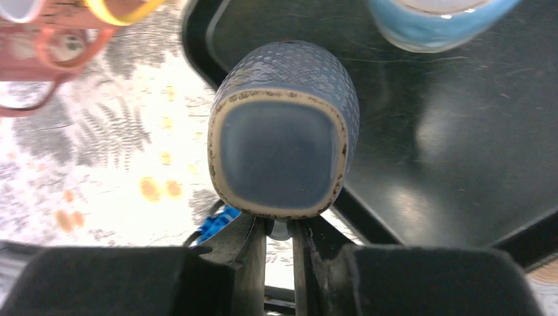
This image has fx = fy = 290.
### Please determine how far apart the spot at (532,188) and the spot at (518,158) are. [inches] No need to be exact. Digits only.
1

### Estimate the true distance between the spot at (356,67) and the spot at (282,170). [inches] No need to be exact. Digits only.
7

### Distance of the spot at (167,194) from the lens? [inches] No need to be exact. Digits only.
14

### Let me know the depth of the spot at (282,170). [inches] No need to be exact. Digits only.
3

### Checking: how far is the spot at (532,188) from my camera right now? [inches] No need to be exact. Digits only.
8

